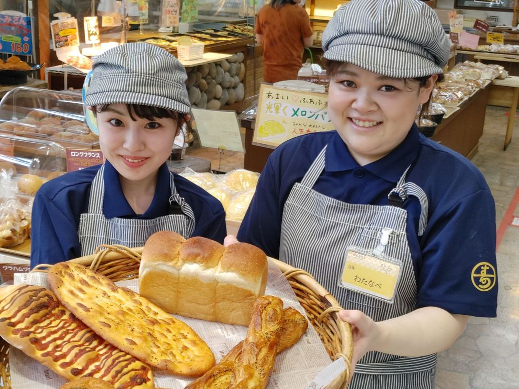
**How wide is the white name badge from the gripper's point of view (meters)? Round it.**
Roughly 0.1 meters.

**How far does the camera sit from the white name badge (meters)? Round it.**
Roughly 1.4 meters.

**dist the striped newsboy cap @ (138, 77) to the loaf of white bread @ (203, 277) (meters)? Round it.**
Roughly 0.3 meters.

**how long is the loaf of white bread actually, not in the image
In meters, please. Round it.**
Roughly 0.2 meters.

